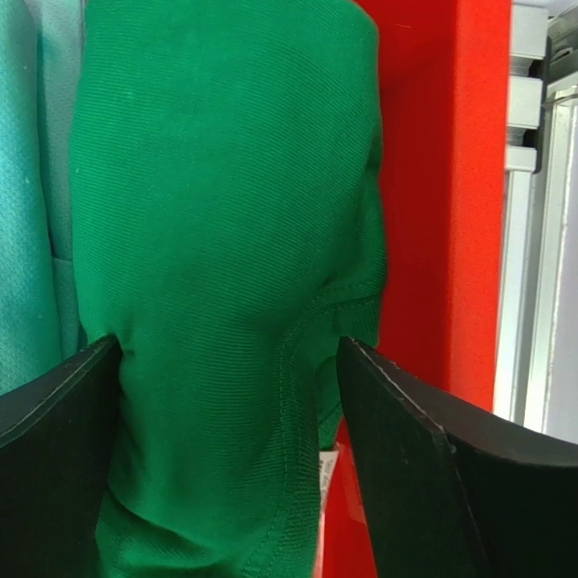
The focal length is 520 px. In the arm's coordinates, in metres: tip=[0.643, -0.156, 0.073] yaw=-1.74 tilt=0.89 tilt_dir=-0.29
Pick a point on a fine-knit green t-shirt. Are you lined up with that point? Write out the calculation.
Fine-knit green t-shirt: pixel (221, 217)
Where the gripper would land if lowered vertically: (232, 346)
Offset right in the image ≈ -0.006 m
Offset up in the image ≈ 0.034 m
Image right, in the arm's axes = (cos(yaw), sin(yaw)) = (cos(-1.74), sin(-1.74)) = (-0.168, -0.986)
Image up, in the arm's axes = (-sin(yaw), cos(yaw)) = (0.986, -0.168)
Move = offset right · image right + offset up · image up = -0.006 · (-0.168, -0.986) + 0.034 · (0.986, -0.168) = (0.035, 0.000) m
Goal = tip + move = (0.643, -0.156) + (0.035, 0.000) = (0.678, -0.156) m
Distance to move = √(0.035² + 0.000²) = 0.035 m
Lined up (within 0.02 m)? 0.035 ≥ 0.02, so no
